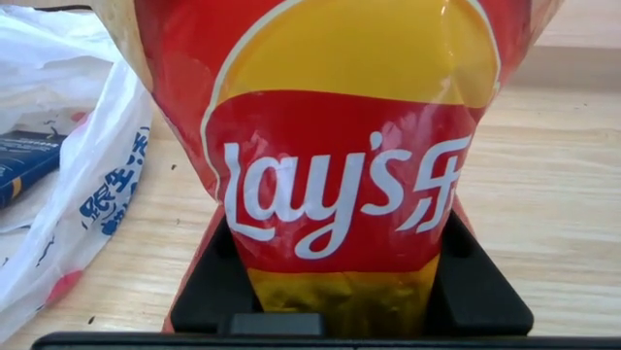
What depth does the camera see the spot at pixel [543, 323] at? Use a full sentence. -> By my estimate, the spot at pixel [543, 323] is 8.0 inches from the camera.
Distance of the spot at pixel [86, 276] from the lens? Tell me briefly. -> The depth of the spot at pixel [86, 276] is 8.8 inches.
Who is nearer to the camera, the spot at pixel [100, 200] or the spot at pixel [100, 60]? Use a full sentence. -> From the camera's viewpoint, the closer of the spot at pixel [100, 200] and the spot at pixel [100, 60] is the spot at pixel [100, 200].
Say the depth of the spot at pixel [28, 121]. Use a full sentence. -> The distance between the lens and the spot at pixel [28, 121] is 13.8 inches.
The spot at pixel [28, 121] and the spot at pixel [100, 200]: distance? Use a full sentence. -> In the real scene, the spot at pixel [28, 121] and the spot at pixel [100, 200] are separated by 7.9 inches, point to point.
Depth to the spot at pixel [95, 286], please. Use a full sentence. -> The spot at pixel [95, 286] has a depth from the camera of 8.6 inches.
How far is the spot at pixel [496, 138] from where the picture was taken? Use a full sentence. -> Measured from the camera, the spot at pixel [496, 138] is 13.3 inches away.
